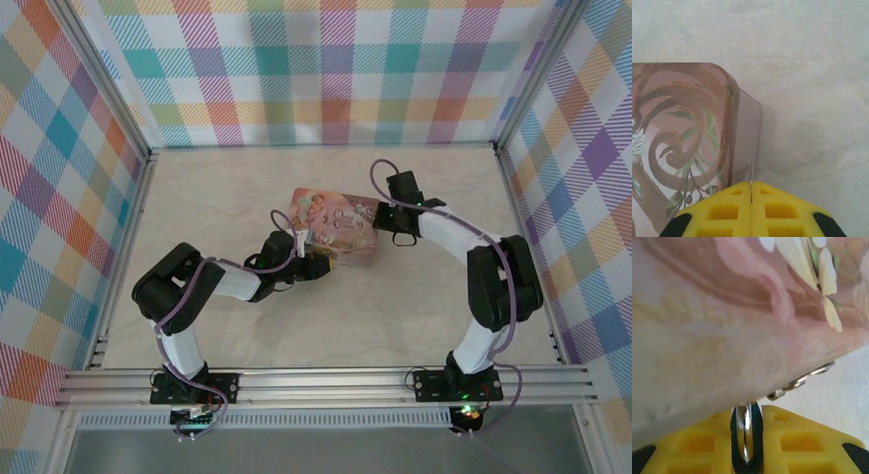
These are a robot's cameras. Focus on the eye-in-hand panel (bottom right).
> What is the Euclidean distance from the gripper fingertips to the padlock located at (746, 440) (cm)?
1.9 cm
